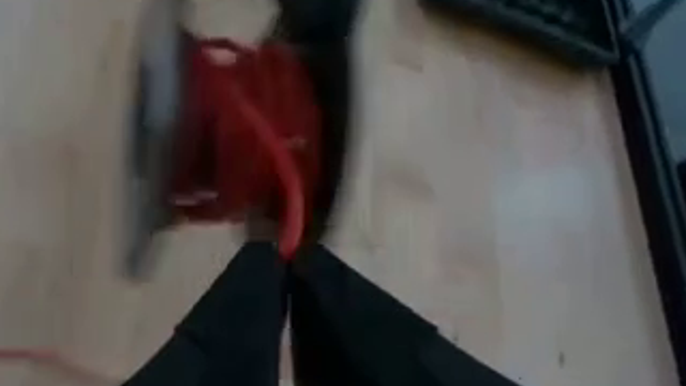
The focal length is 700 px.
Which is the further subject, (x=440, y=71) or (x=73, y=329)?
(x=440, y=71)

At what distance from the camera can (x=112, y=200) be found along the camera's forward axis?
0.346 m

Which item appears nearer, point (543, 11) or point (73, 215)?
point (73, 215)

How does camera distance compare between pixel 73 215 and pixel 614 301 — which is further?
pixel 614 301

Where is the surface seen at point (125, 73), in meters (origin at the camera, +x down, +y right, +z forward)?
(-0.068, -0.124, 0.380)

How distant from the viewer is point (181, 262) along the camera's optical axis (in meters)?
0.350

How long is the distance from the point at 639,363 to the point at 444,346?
44.1 centimetres

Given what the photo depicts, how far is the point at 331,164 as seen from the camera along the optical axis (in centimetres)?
14.4

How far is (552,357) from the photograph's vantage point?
17.41 inches

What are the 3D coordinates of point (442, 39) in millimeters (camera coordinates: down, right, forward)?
(-111, 70, 518)

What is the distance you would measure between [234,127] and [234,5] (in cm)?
32.8

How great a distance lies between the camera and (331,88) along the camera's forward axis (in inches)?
5.60

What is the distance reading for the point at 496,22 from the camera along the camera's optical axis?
53.9 centimetres

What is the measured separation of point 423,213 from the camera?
1.446ft

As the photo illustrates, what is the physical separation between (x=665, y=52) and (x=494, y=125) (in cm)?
197.6

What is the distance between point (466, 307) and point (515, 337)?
35 millimetres

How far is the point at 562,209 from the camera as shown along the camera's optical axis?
50.0 centimetres
